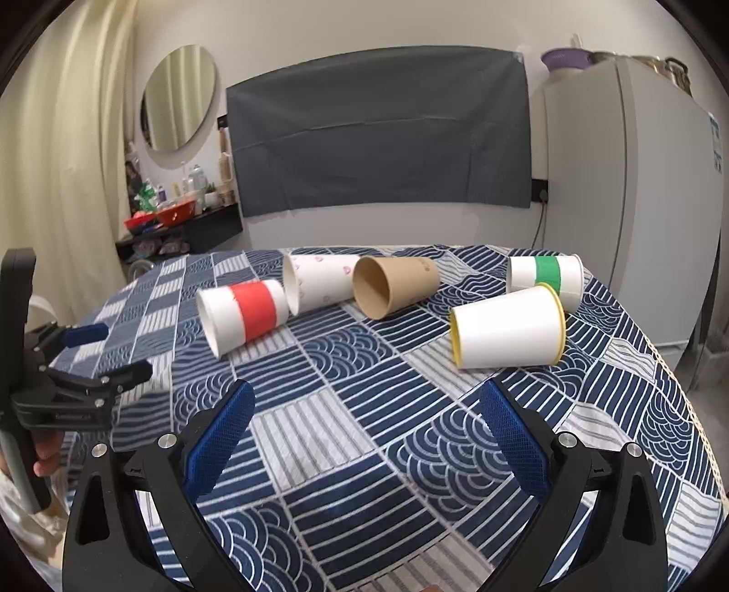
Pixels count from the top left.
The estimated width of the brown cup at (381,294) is 0.058 m.
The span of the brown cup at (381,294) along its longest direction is 0.100 m.
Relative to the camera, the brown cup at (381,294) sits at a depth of 0.346 m.
